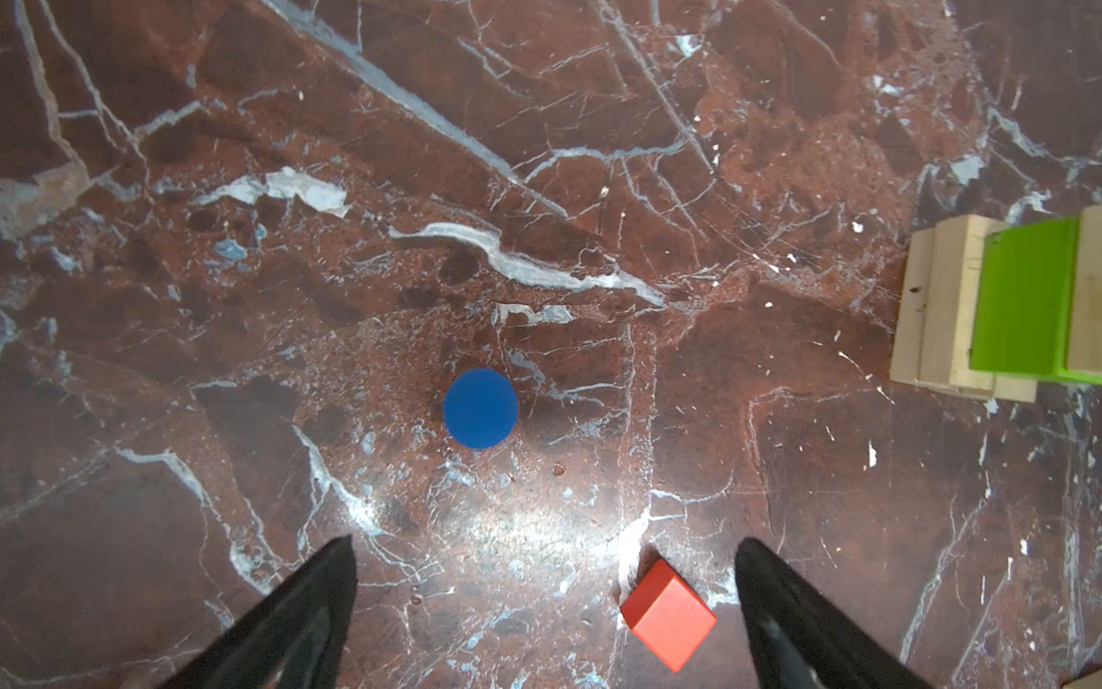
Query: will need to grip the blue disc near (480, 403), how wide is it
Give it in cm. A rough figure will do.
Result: 3
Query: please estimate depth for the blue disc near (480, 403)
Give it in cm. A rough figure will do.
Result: 16
